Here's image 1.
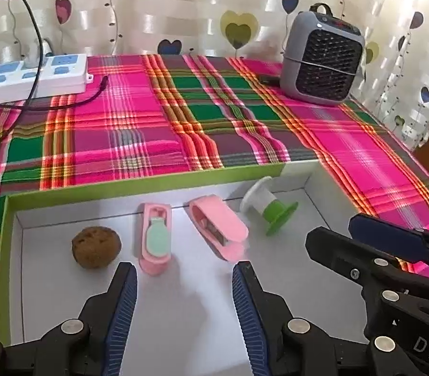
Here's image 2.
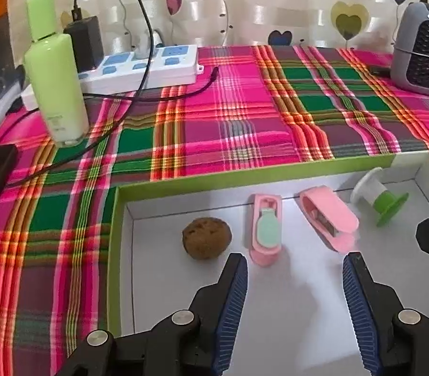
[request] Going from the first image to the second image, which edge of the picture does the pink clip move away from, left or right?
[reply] Left.
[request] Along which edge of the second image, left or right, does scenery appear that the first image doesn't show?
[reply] Left.
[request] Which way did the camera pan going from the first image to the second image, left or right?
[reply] Left.
